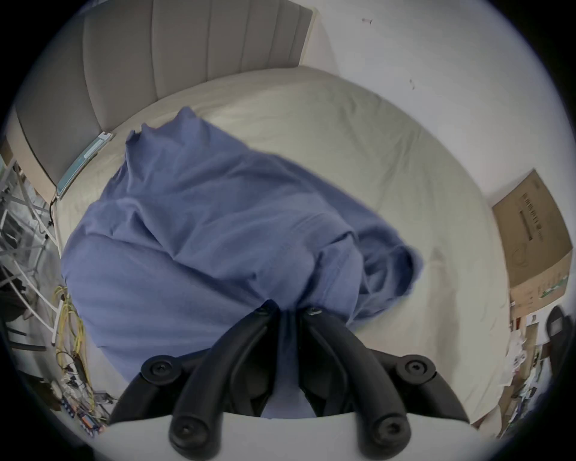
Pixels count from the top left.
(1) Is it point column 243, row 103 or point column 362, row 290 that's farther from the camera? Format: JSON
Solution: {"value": "point column 243, row 103"}
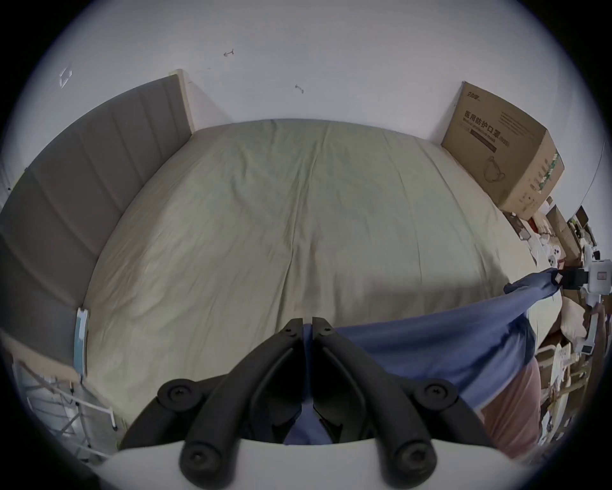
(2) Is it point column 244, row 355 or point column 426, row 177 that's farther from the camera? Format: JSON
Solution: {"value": "point column 426, row 177"}
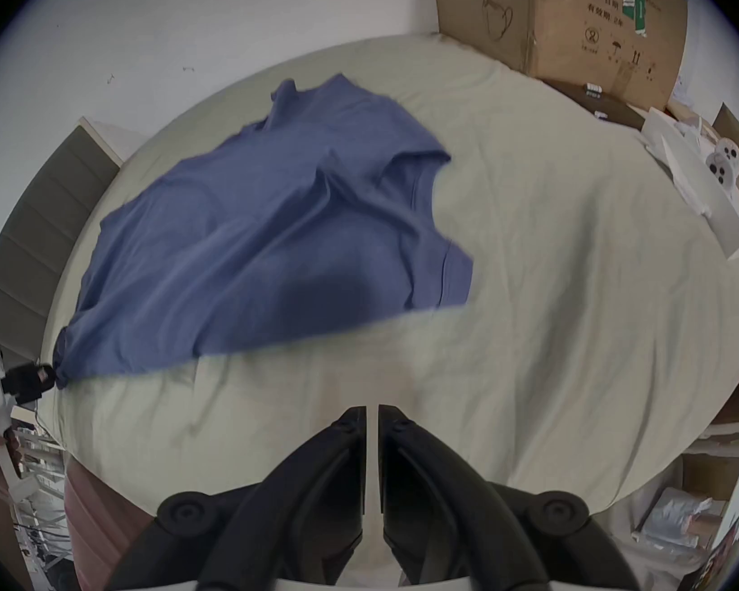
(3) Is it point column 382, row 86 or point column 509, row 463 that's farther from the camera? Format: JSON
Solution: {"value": "point column 382, row 86"}
